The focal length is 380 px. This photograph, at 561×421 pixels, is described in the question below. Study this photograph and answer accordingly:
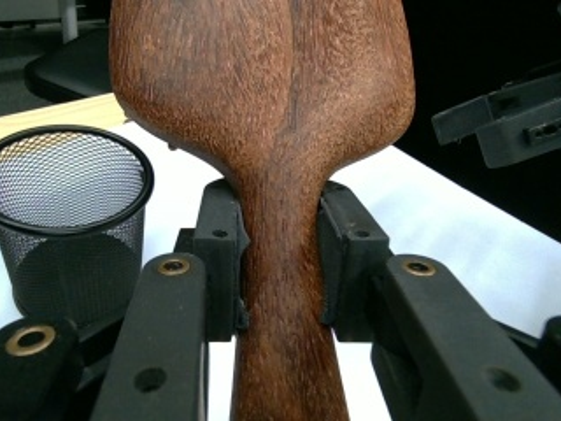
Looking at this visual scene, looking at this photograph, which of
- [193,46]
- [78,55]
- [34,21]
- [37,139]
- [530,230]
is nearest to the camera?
[193,46]

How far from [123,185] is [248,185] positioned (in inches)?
7.04

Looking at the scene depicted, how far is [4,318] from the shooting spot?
0.221m

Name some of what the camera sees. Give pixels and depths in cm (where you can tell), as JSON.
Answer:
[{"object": "cup", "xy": [60, 218]}, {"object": "brush", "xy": [272, 132], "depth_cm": 9.0}]

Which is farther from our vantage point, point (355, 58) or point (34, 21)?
point (34, 21)

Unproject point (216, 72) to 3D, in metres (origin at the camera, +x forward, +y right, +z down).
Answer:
(0.088, -0.015, -0.032)

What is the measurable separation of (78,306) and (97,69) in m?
0.837

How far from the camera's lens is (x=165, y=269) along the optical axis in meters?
0.068

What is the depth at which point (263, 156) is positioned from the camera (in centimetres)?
8.8

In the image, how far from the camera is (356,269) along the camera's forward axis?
0.073m

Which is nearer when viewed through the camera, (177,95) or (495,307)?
(177,95)

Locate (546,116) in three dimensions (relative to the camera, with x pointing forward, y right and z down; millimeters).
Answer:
(195, 129, -46)

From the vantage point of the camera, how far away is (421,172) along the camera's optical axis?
0.500 metres

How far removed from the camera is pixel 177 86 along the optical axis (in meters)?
0.088

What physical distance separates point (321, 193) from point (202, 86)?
0.123 ft

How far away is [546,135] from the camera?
0.641 ft

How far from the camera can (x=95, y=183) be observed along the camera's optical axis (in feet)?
0.807

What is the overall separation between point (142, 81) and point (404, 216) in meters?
0.373
